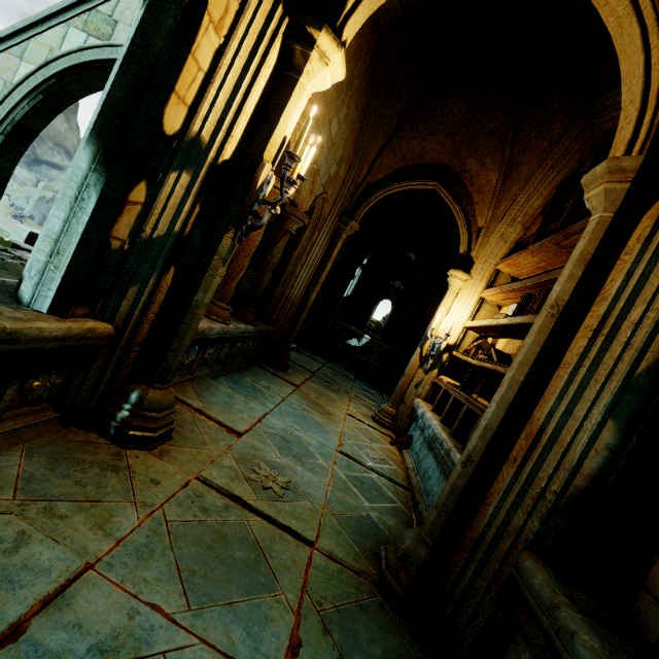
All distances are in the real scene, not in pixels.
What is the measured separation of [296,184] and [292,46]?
877 mm

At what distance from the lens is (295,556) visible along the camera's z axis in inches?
85.5

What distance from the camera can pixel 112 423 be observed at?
7.76ft

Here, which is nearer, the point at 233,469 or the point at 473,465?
the point at 473,465

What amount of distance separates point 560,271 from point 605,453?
219 cm

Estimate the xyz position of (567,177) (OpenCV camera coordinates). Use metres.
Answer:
(3.43, -2.19, 4.75)

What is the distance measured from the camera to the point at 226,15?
1.99 meters

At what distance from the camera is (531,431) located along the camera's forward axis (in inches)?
82.1

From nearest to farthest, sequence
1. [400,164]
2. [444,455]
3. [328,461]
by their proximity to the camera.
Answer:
[444,455]
[328,461]
[400,164]

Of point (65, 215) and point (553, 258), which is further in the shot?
point (553, 258)

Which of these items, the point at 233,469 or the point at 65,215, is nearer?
the point at 65,215

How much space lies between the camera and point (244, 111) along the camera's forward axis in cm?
222

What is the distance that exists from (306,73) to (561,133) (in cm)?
429

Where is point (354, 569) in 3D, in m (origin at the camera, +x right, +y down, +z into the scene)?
(0.18, 1.68, 2.30)

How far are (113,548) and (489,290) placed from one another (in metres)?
5.46

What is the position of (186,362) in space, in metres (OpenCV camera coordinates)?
(-1.59, 0.37, 3.68)

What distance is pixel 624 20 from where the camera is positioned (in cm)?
219

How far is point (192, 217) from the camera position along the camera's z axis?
7.39 ft

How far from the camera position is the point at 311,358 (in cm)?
967

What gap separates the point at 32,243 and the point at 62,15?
4766 mm

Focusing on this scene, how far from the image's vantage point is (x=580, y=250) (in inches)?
87.0

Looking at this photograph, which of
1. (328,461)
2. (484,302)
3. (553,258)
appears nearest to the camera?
(328,461)

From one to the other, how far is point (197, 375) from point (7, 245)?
18.0 ft
